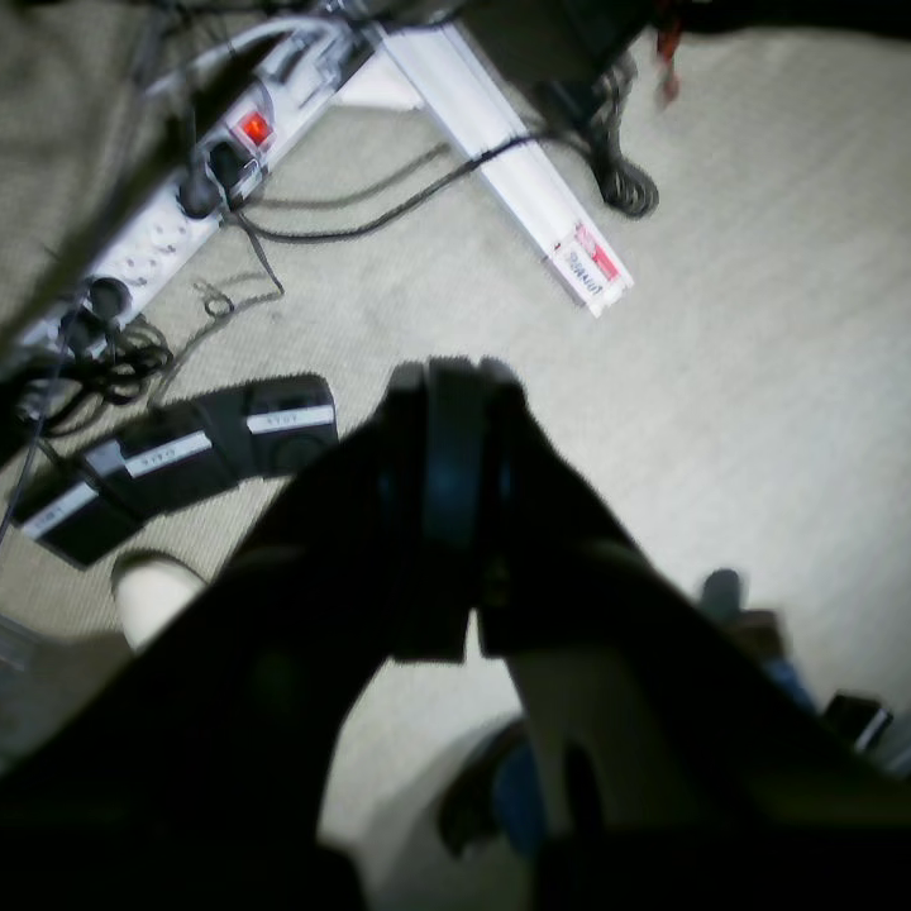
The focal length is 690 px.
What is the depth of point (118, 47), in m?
0.62
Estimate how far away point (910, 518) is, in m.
1.14
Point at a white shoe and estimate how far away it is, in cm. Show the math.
Position in the image: (156, 583)
Opposite edges: (118, 618), (175, 561)
Size in the image = sqrt((175 - 118)^2 + (618 - 561)^2) = 81 px
Real size: about 9.0 cm
Distance from the camera = focal length * real size / size in the image = 690 * 9.0 / 81 = 76.7 cm
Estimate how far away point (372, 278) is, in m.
0.77
